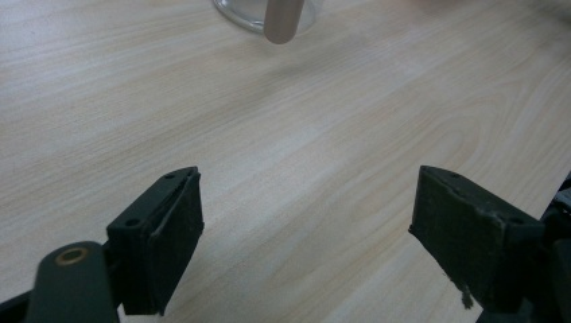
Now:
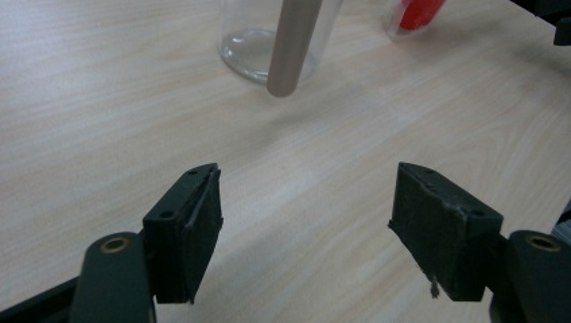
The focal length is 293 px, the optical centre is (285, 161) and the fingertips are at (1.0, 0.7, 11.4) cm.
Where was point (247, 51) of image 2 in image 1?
out of view
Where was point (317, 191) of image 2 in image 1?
[319, 144]
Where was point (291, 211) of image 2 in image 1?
[291, 164]
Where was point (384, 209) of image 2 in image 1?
[389, 163]
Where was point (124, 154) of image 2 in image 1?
[110, 104]
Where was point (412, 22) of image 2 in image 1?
out of view
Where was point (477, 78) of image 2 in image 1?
[488, 32]
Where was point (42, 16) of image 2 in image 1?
out of view
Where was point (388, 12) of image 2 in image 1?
out of view
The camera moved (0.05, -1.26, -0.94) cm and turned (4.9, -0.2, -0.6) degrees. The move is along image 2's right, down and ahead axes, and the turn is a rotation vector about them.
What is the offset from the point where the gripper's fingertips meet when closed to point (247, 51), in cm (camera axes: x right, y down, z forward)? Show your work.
In image 1: out of view, so can't triangulate
Estimated depth ≈ 19.3 cm
Right of the camera = (x - centre x) × depth / focal length = (247 - 285) × 19.3 / 293 = -2.5 cm
Down from the camera = (y - centre y) × depth / focal length = (51 - 161) × 19.3 / 293 = -7.2 cm
Offset = (right, down, depth) - fingertips = (-2.5, -7.2, 19.3) - (1.0, 0.7, 11.4) = (-3.5, -7.9, 7.9) cm
Between the fingers? no
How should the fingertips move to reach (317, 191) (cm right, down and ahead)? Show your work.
In image 1: (319, 144)
Lens distortion: small
With the camera's turn undone = (319, 144) rotated by (-4.9, 0.2, 0.6) degrees = (320, 169)
Disparity in y = 169 - 191 = -22 px
Pixels from centre = 169 - 161 = 8 px
Depth = (focal length × move down - pixels from centre × move ahead) / disparity = (293 × (-1.26) - 8 × (-0.94)) / (-22) = (-369.18 - (-7.52)) / (-22) = -361.66 / (-22) = 16.4 cm
Right of the camera = (x - centre x) × depth / focal length = (317 - 285) × 16.4 / 293 = 1.8 cm
Down from the camera = (y - centre y) × depth / focal length = (191 - 161) × 16.4 / 293 = 1.7 cm
Offset = (right, down, depth) - fingertips = (1.8, 1.7, 16.4) - (1.0, 0.7, 11.4) = (0.8, 1.0, 5.0) cm
Between the fingers? no
